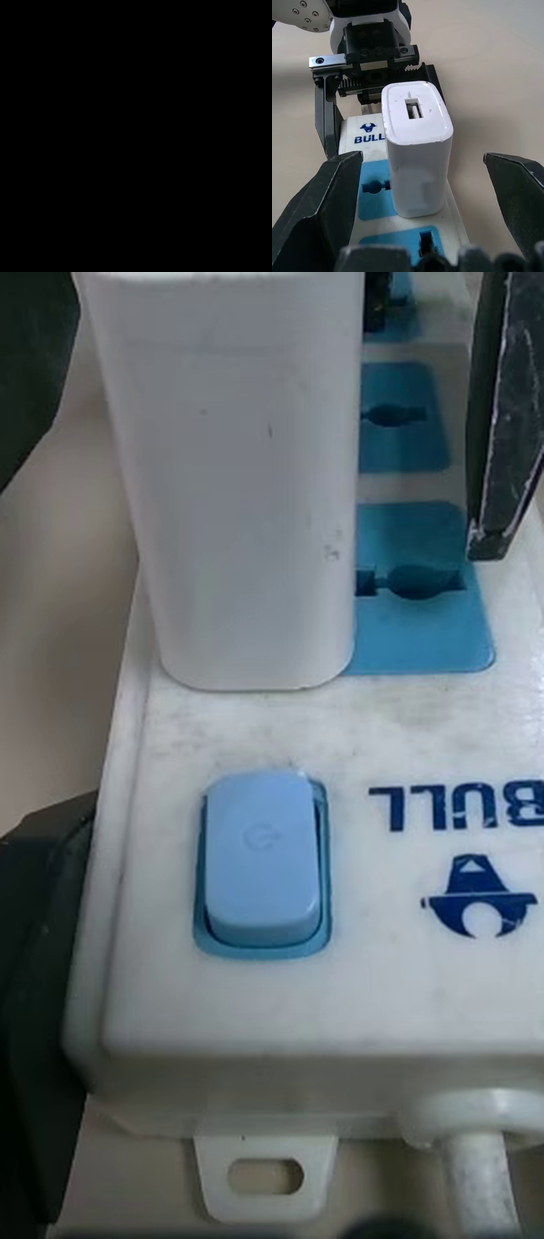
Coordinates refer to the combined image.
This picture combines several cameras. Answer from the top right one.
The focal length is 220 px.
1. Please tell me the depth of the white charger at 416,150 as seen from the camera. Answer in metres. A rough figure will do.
Estimated at 0.08 metres.
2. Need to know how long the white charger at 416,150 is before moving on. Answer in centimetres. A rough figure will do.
About 6 centimetres, I think.
